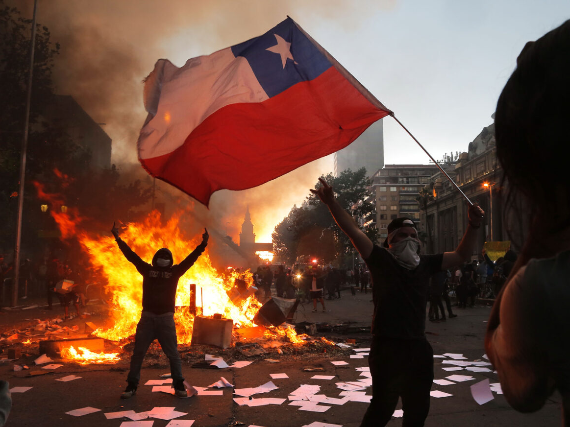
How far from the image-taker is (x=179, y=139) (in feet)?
17.2

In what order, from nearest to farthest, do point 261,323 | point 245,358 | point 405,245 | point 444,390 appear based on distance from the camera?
point 405,245 → point 444,390 → point 245,358 → point 261,323

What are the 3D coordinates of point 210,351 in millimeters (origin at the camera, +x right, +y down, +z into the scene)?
(-1521, 2829, 9450)

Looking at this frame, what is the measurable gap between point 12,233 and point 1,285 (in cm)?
1247

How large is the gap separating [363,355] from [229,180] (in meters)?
5.50

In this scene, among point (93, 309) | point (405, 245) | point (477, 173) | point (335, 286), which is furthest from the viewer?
point (477, 173)

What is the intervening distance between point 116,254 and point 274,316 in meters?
5.60

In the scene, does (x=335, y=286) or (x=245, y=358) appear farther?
(x=335, y=286)

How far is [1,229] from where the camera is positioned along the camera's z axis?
2598cm

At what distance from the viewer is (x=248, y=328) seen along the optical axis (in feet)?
38.5

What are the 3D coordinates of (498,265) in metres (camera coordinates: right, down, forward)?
(8.27, 2.02, 17.68)

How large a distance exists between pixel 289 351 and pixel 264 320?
2.39 meters

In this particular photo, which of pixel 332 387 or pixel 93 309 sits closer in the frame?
pixel 332 387

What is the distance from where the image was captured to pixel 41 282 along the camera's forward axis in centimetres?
2710

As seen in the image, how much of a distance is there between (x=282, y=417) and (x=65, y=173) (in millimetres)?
31145

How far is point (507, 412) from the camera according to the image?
17.6ft

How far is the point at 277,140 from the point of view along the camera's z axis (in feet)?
17.5

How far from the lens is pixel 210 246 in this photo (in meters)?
42.6

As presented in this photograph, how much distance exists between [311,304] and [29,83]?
1643cm

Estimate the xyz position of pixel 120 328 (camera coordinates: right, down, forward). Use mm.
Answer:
(-4003, 2802, 11325)

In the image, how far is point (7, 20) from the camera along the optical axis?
78.3 ft

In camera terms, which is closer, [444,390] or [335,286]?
[444,390]

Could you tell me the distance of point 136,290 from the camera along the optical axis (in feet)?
42.3
